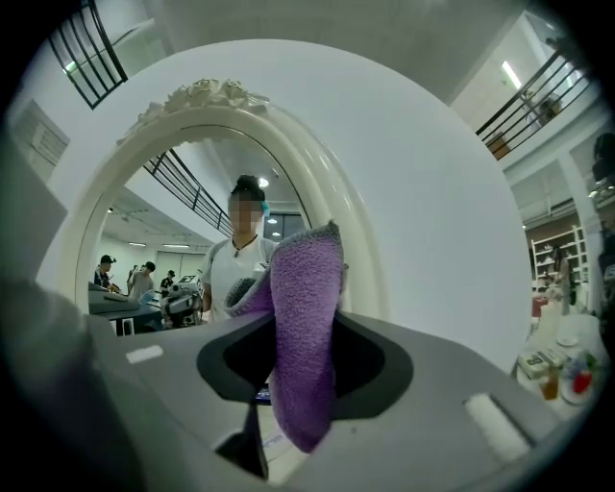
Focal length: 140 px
As seen in the photo, which lies farther from the camera: the spot at pixel (314, 320) or the spot at pixel (184, 163)?

spot at pixel (184, 163)

Please compute the straight-line distance between the purple cloth located at (305, 316) and the spot at pixel (336, 251). (in cm) Roughly is fine. Digits only.

5

If you stretched a string from the spot at pixel (354, 219) straight to the spot at pixel (322, 278), how long would it be, in cm? Roughly is fine. Digits only.

6

For this image, determine the depth of the spot at pixel (354, 219). (in cm) Roughly is fine. Digits only.

12

How far is the spot at pixel (198, 135) beyond the spot at pixel (322, 278) as seen from the camera, in cm? Roughly is fine. Digits only.

9

What's the range from the camera to the purple cloth located at (305, 316), in cm? Roughly is fine. Digits only.

9

Looking at this photo, what's the depth of the spot at pixel (382, 308), in cm? Roughly is fine. Digits only.

11

How far away does the spot at pixel (336, 251) sit from the point where this was shot, in cm? Roughly is fine. Digits only.

10

